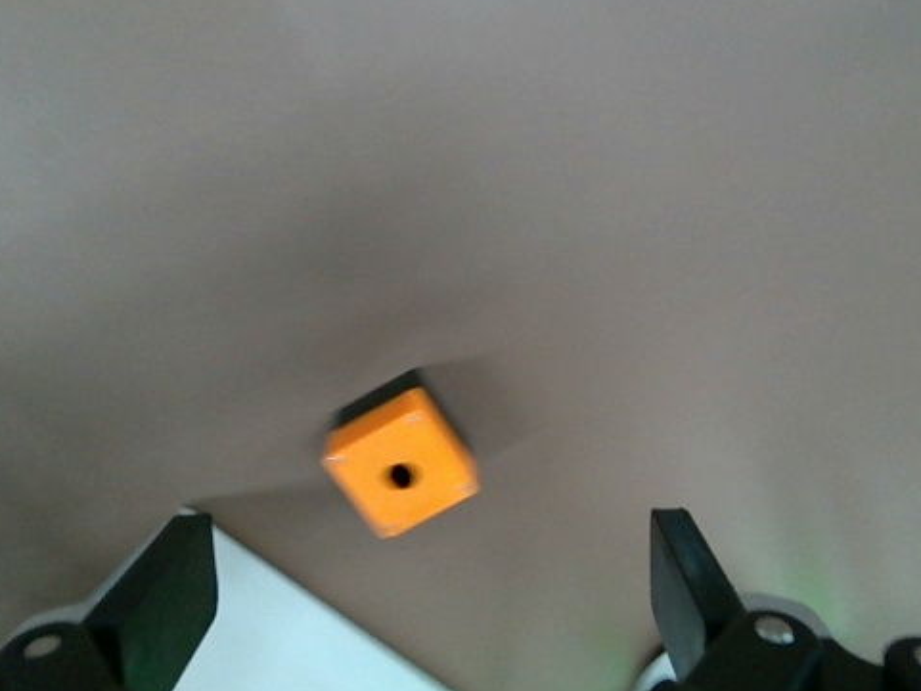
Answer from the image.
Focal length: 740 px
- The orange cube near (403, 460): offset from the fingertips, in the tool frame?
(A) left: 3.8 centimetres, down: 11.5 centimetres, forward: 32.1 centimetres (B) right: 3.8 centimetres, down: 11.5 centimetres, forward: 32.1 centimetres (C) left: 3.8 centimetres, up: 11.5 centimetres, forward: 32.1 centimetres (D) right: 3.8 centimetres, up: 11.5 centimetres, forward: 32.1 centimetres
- A
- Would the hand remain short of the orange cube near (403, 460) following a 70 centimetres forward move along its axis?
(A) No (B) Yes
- A
